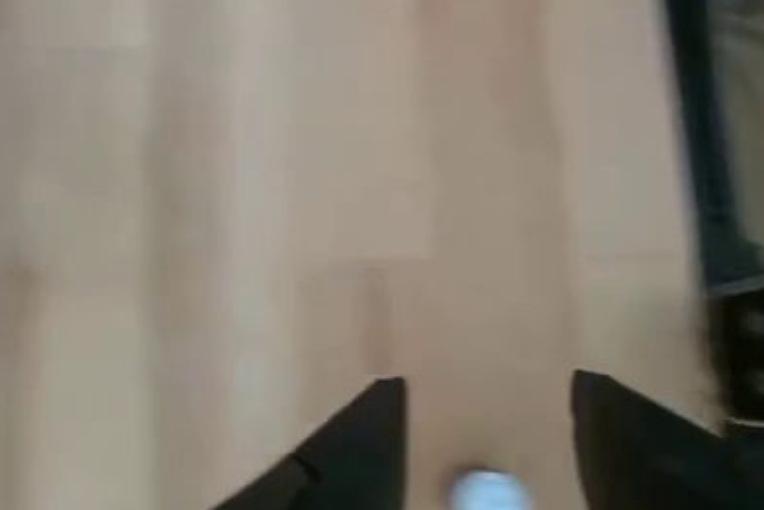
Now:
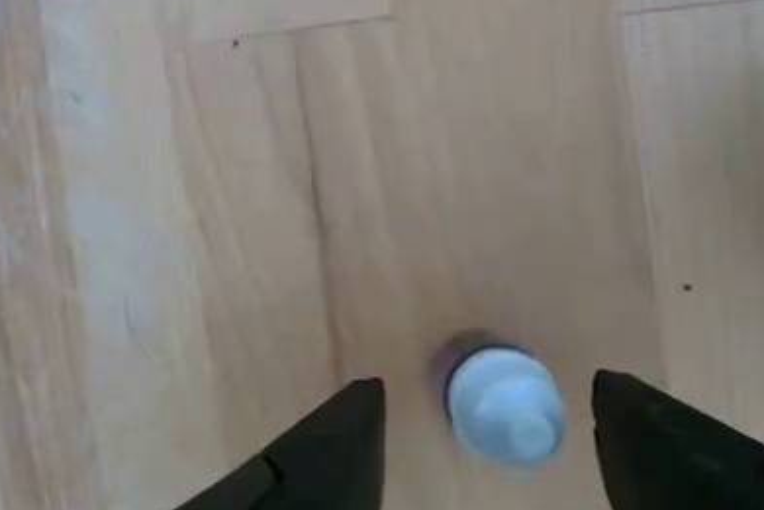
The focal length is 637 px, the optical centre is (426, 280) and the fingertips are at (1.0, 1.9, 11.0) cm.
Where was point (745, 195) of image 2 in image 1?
[654, 381]
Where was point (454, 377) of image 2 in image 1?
[460, 484]
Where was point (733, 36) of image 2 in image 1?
[650, 277]
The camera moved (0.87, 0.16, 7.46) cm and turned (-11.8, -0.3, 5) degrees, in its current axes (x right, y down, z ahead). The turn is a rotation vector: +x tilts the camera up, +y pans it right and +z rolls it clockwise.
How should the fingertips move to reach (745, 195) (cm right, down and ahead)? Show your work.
In image 1: (654, 381)
Lens distortion: small
With the camera's turn undone = (654, 381) rotated by (11.8, 0.3, -5) degrees = (658, 229)
Parallax in x = 658 − 745 = -87 px
Pixels from centre = 658 − 426 = 232 px
Depth = (focal length × move right − pixels from centre × move ahead) / parallax = (637 × 0.87 − 232 × 7.46) / (-87) = (554.19 − 1730.72) / (-87) = -1176.53 / (-87) = 13.5 cm
Right of the camera = (x − centre x) × depth / focal length = (745 − 426) × 13.5 / 637 = 6.8 cm
Down from the camera = (y − centre y) × depth / focal length = (195 − 280) × 13.5 / 637 = -1.8 cm
Offset = (right, down, depth) − fingertips = (6.8, -1.8, 13.5) − (1.0, 1.9, 11.0) = (5.8, -3.7, 2.5) cm
Is that point where the fingertips would close? no
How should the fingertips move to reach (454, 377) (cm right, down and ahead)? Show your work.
In image 1: (460, 484)
Lens distortion: small
With the camera's turn undone = (460, 484) rotated by (11.8, 0.3, -5) degrees = (473, 343)
Parallax in y = 343 − 377 = -34 px
Pixels from centre = 343 − 280 = 63 px
Depth = (focal length × move down − pixels from centre × move ahead) / parallax = (637 × 0.16 − 63 × 7.46) / (-34) = (101.92 − 469.98) / (-34) = -368.06 / (-34) = 10.8 cm
Right of the camera = (x − centre x) × depth / focal length = (454 − 426) × 10.8 / 637 = 0.5 cm
Down from the camera = (y − centre y) × depth / focal length = (377 − 280) × 10.8 / 637 = 1.6 cm
Offset = (right, down, depth) − fingertips = (0.5, 1.6, 10.8) − (1.0, 1.9, 11.0) = (-0.5, -0.3, -0.2) cm
Is that point where the fingertips would close? yes
